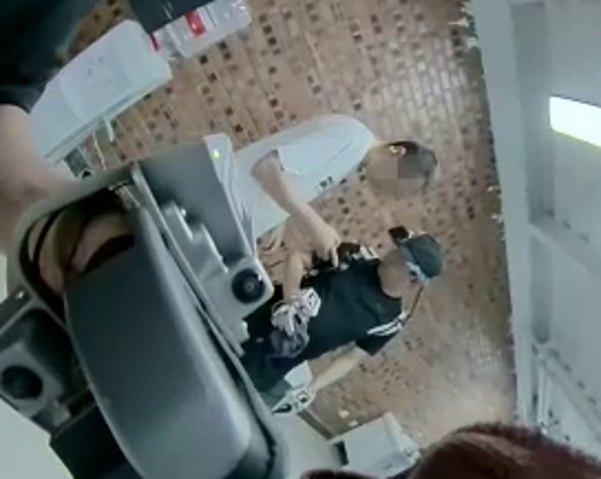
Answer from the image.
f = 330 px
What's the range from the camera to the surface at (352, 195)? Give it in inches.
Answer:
Estimated at 86.9in.
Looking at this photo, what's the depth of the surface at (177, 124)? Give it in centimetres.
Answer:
202.2cm or so.
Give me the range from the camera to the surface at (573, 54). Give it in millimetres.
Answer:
The depth is 1466mm.
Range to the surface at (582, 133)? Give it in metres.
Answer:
The depth is 1.153m.
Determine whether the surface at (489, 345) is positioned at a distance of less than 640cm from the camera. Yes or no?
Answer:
yes
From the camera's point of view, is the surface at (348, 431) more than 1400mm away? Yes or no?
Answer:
yes
